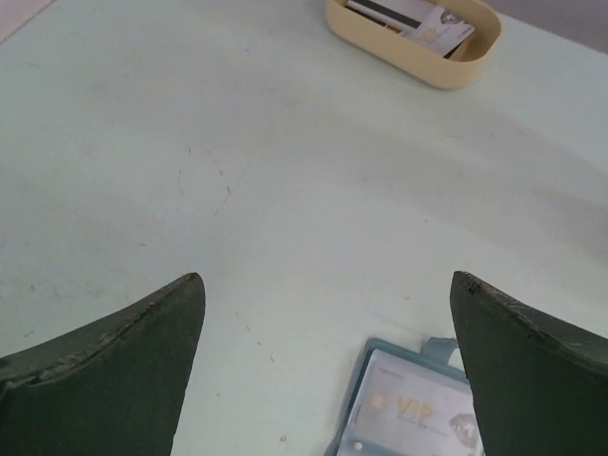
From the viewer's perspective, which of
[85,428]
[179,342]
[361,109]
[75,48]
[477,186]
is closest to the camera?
[85,428]

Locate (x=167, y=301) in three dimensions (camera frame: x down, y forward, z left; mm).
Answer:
(20, 118, 37)

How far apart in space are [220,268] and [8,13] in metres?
0.375

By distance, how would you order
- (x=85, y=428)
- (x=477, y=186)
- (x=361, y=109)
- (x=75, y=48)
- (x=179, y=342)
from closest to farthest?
(x=85, y=428)
(x=179, y=342)
(x=477, y=186)
(x=361, y=109)
(x=75, y=48)

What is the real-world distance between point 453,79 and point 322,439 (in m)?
0.355

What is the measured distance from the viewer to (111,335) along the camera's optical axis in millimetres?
93

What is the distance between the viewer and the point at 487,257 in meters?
0.367

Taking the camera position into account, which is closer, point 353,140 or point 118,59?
point 353,140

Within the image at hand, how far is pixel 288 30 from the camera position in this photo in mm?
481

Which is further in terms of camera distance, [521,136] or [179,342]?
[521,136]

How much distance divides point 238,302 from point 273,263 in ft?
0.141

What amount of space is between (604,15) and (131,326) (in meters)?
0.645

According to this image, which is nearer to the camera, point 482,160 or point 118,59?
point 482,160

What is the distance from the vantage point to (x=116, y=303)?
1.153ft

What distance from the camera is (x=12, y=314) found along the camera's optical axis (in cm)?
34.8

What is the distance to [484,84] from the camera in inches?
17.71

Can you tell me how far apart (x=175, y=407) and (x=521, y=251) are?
33.9cm

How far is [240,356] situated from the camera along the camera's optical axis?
33.3cm

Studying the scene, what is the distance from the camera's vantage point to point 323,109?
0.435 metres

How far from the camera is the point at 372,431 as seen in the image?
30.6 centimetres

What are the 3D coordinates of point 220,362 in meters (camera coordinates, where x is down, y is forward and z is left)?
(0.103, 0.332, 0.064)

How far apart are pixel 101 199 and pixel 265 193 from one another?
14.5 centimetres

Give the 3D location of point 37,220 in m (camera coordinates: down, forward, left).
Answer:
(-0.006, 0.382, 0.229)
